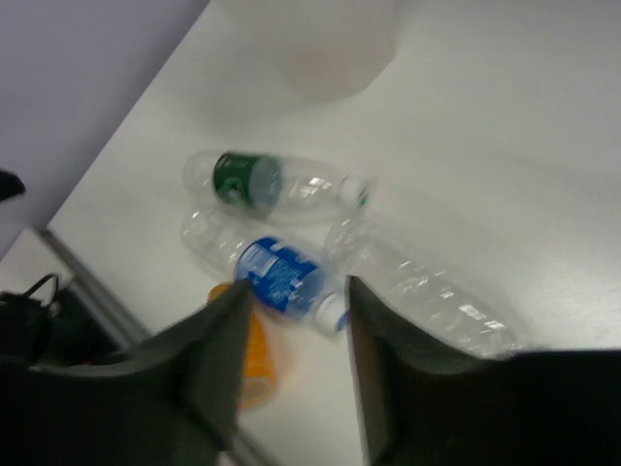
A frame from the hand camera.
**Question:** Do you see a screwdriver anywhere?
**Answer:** no

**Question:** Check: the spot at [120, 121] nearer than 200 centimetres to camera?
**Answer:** yes

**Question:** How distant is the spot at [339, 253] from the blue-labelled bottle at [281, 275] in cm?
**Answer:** 8 centimetres

